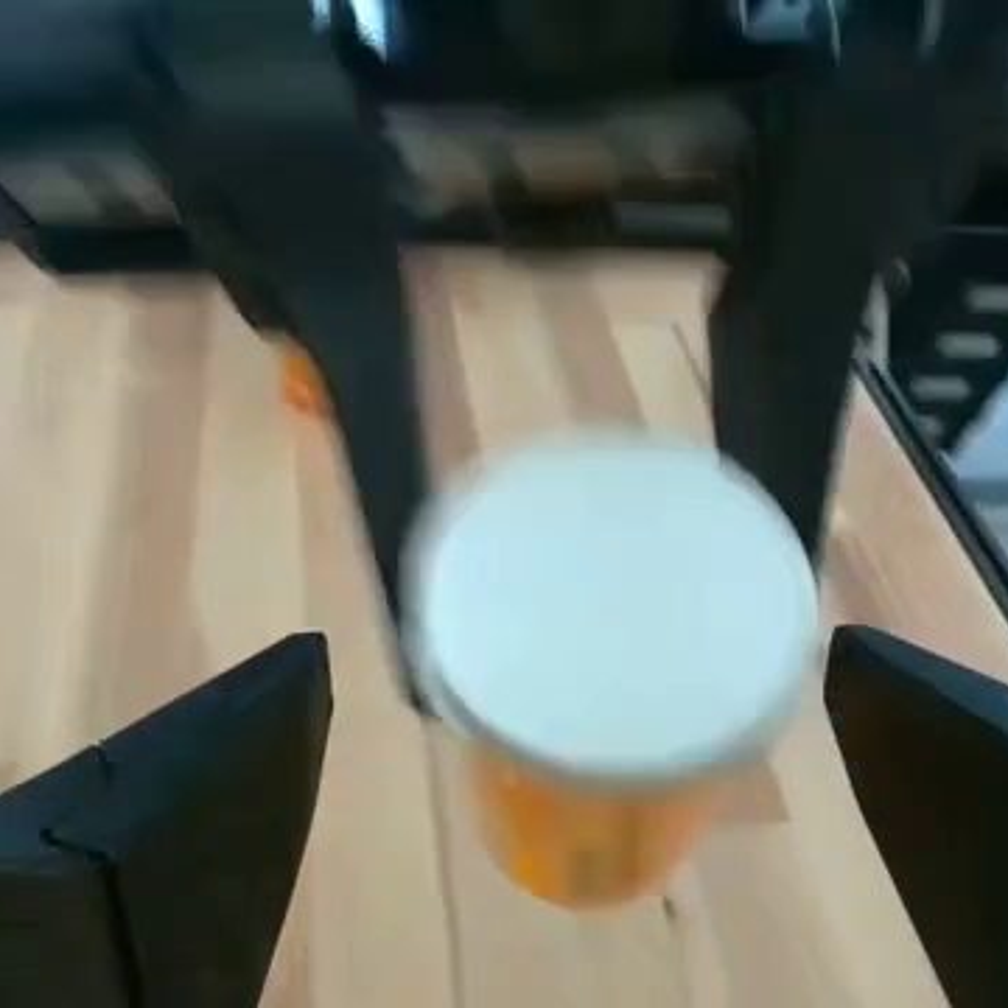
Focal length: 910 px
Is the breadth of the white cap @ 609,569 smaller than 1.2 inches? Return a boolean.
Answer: false
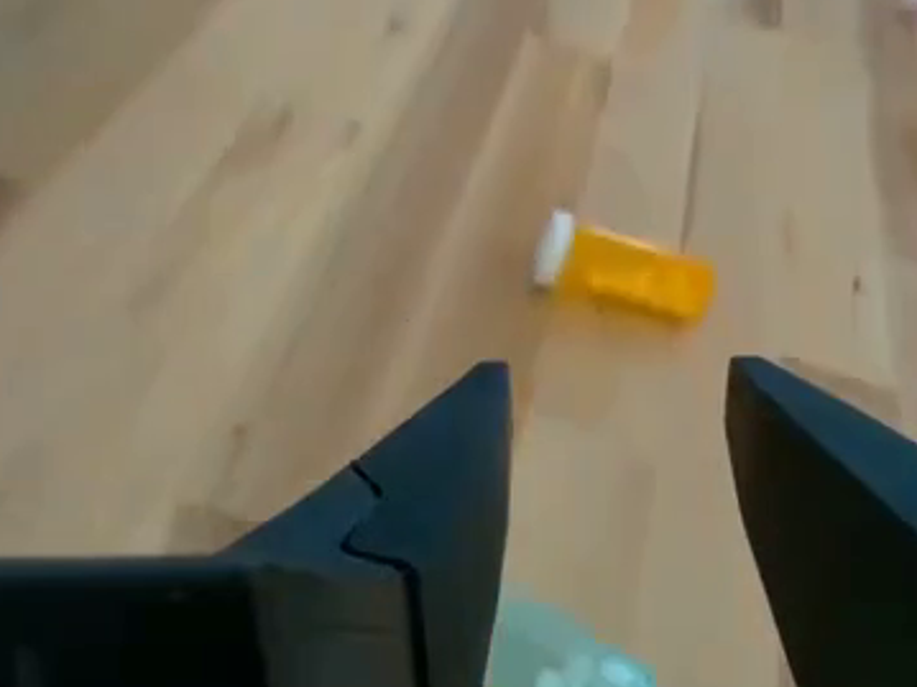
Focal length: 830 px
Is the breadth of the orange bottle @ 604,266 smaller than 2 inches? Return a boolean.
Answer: true
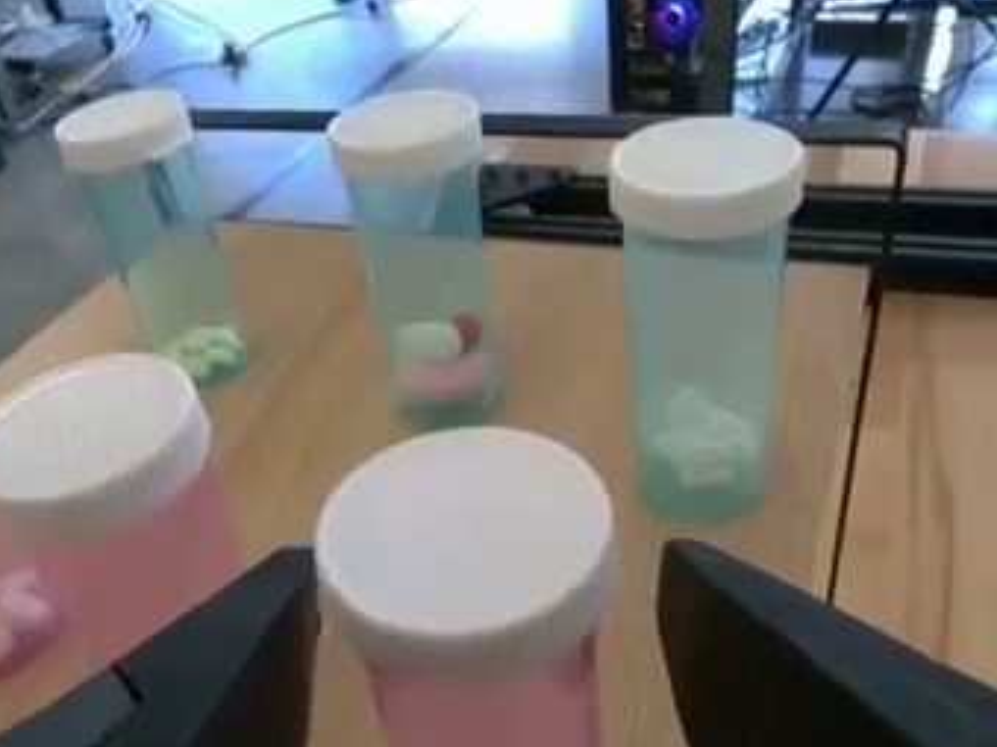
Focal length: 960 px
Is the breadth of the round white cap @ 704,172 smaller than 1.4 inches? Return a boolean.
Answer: true
